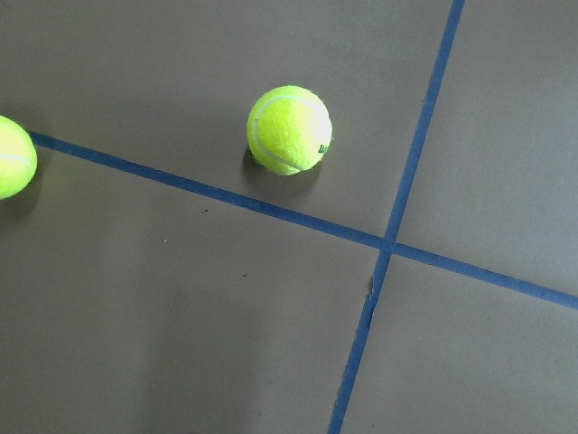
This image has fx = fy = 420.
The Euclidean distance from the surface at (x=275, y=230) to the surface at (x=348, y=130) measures 4.3 inches.
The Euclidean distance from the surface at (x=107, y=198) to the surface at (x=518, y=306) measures 14.4 inches.
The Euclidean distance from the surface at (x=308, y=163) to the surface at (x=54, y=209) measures 8.9 inches.
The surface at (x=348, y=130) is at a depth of 14.4 inches.
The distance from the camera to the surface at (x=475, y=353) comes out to 13.8 inches.
